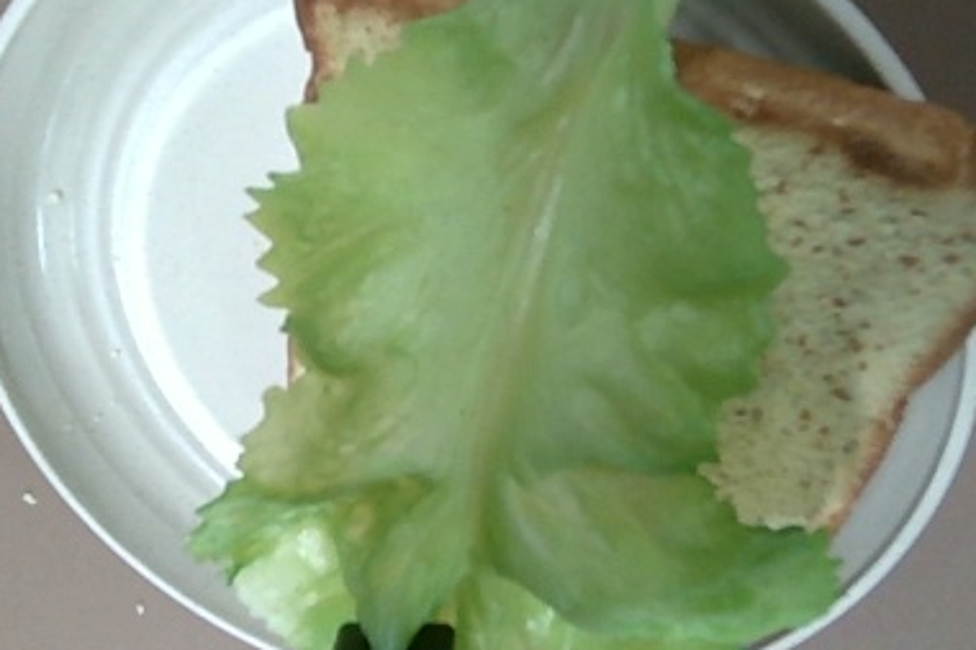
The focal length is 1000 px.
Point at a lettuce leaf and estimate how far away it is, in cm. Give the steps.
Location: (525, 268)
Edge pixels: (266, 403), (769, 316)
Span in the image = sqrt((769 - 266)**2 + (403 - 316)**2) = 510 px
Actual span ~ 7.3 cm
Depth = focal length * actual span / span in the image = 1000 * 7.3 / 510 = 14.3 cm
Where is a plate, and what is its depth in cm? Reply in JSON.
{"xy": [142, 68], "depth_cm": 18.6}
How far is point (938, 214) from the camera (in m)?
0.14
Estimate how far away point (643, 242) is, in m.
0.14
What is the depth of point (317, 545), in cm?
14.5
